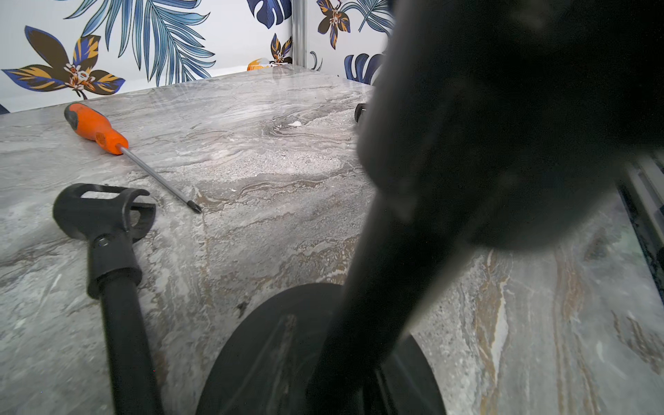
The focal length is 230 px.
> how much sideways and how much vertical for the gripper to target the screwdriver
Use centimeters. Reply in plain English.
The end effector points straight at the screwdriver after shifting 27.1 centimetres to the left and 3.8 centimetres up.
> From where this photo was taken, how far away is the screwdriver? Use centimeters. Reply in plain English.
The screwdriver has a depth from the camera of 26.4 centimetres.
